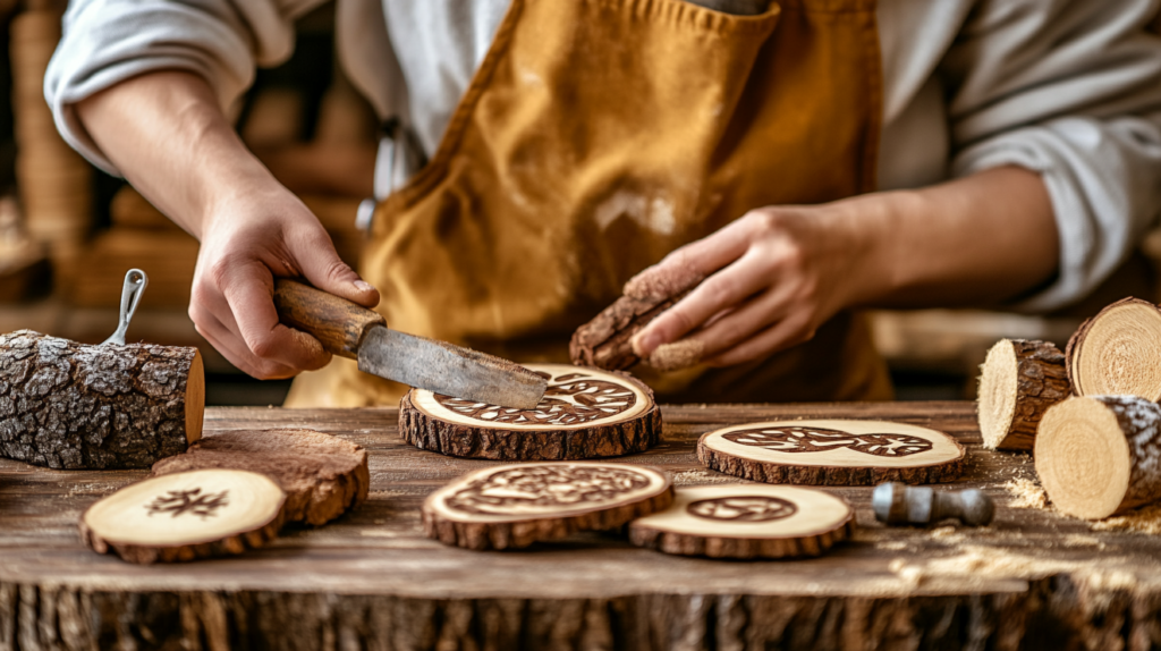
Width across the small metal tool at (930,505), please. I need it in centimeters.
Answer:
2.0 cm
If I set the wood slice with bark edge at (832,453) beside the small metal tool at (930,505), which one is bigger?
A. the small metal tool
B. the wood slice with bark edge
Answer:
B
Camera distance of the wood slice with bark edge at (832,453)?
A. 84.1 cm
B. 39.7 cm
Answer:
A
I need the actual distance from the wood slice with bark edge at (832,453) to the small metal tool at (930,505), not the on-screen one.
A. 1.7 cm
B. 3.1 cm
C. 10.5 cm
D. 5.7 cm
Answer:
C
